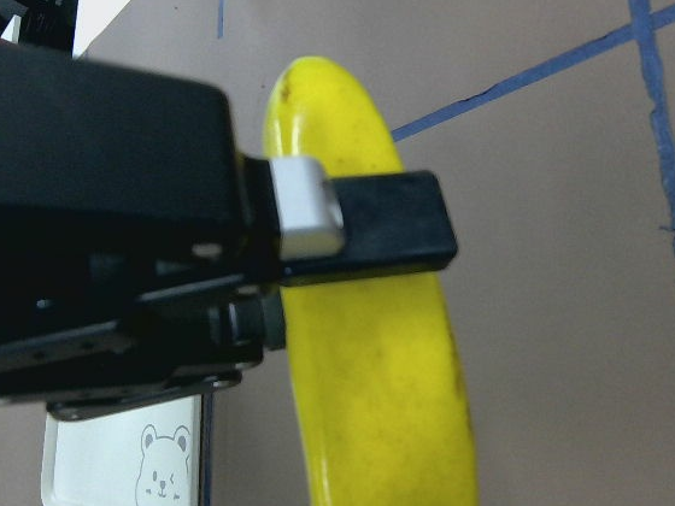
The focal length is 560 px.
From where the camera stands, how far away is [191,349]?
13.9 centimetres

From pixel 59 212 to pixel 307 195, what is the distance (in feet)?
0.146

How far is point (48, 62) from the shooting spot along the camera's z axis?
0.086 meters

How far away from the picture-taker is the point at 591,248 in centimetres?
29.2

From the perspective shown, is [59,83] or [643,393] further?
[643,393]

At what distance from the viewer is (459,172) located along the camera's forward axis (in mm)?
359

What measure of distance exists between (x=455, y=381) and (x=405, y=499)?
2.8 cm

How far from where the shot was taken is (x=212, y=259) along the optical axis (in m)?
0.100

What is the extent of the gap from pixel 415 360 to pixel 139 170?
72 mm

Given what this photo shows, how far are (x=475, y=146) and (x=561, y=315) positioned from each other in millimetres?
120

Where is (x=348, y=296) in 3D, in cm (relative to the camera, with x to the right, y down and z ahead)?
(0.3, 1.0, 13.0)

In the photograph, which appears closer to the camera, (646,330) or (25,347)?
(25,347)

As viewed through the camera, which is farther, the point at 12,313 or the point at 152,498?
the point at 152,498

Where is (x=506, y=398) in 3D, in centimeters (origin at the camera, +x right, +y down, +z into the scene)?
(9.5, 8.1, 31.0)

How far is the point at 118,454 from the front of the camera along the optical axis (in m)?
0.618

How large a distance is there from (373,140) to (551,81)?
227 millimetres

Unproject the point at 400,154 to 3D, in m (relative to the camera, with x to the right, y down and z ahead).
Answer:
(0.045, -0.070, 0.397)

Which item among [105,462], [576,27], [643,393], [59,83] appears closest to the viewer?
[59,83]

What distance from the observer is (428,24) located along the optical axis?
1.309 feet

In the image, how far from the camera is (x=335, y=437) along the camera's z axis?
0.395ft

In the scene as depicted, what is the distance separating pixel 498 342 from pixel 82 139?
27.7cm

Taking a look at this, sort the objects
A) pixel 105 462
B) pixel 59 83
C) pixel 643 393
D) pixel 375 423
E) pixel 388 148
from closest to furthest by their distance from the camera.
pixel 59 83 → pixel 375 423 → pixel 388 148 → pixel 643 393 → pixel 105 462

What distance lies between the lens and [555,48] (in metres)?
0.326
